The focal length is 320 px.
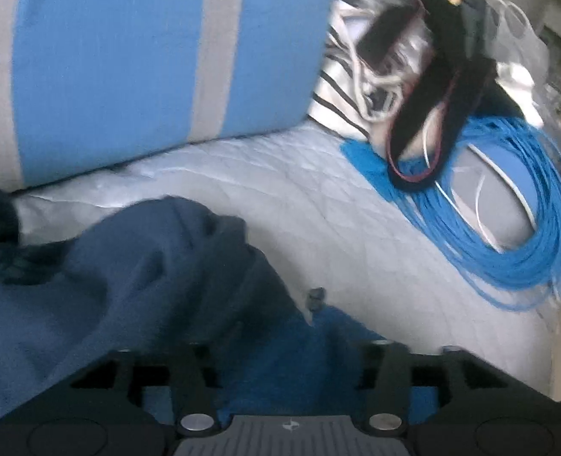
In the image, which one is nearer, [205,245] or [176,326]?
[176,326]

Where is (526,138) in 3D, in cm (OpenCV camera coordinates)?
(38.3, -14.8, 36.9)

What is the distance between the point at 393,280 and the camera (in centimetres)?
29.1

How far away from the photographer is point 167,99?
275 mm

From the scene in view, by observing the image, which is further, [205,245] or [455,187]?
[455,187]

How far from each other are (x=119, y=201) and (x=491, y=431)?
0.285 metres

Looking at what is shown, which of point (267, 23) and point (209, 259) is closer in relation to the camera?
point (209, 259)

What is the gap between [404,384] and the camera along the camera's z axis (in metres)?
0.068

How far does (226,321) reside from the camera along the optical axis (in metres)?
0.146

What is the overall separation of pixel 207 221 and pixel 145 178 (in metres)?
0.128

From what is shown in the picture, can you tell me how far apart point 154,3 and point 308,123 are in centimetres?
29.1

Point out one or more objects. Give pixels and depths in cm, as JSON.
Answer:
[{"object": "black strap", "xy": [432, 111], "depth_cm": 39.0}]

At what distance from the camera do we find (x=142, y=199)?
0.256m

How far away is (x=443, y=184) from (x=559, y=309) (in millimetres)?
302

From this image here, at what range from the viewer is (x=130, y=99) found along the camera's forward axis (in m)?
0.246

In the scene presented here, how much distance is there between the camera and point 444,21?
0.408 metres

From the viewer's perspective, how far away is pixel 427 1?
40.6 centimetres

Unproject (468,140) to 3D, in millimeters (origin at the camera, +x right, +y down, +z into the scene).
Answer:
(277, -135, 397)
